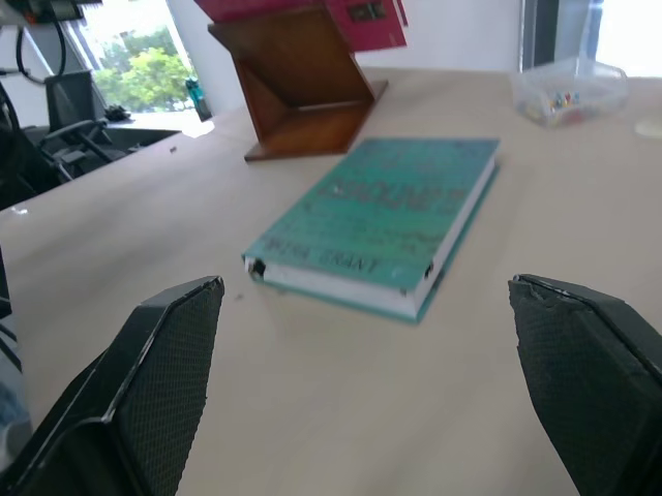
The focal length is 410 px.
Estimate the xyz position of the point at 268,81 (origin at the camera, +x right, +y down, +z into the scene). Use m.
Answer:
(-0.092, -0.262, 0.637)

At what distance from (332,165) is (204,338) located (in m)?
0.463

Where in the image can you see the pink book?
(343, 13)

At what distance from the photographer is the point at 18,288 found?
0.478 m

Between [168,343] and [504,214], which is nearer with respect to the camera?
[168,343]

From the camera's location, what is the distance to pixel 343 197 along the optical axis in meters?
0.397

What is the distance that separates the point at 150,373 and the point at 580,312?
0.074 m

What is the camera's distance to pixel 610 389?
0.063 m

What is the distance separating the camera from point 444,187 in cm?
36.6

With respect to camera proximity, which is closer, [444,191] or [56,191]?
[444,191]

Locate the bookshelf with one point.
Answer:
(305, 89)

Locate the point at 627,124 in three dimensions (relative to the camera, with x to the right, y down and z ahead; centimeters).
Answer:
(32.3, -13.3, 43.4)

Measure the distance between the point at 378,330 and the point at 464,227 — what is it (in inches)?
5.24

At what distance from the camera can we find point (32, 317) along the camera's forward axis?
1.379 feet

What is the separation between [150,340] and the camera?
66 millimetres

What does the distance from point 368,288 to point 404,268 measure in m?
0.030

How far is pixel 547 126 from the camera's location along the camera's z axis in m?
0.466

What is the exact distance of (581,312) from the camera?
73 mm

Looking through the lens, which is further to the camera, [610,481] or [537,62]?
[537,62]
